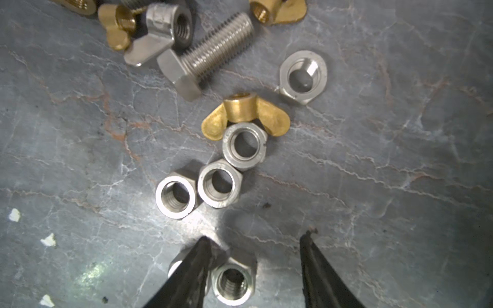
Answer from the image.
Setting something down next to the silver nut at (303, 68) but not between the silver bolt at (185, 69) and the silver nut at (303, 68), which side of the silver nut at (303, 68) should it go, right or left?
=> right
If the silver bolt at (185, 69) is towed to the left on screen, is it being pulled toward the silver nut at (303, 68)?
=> no
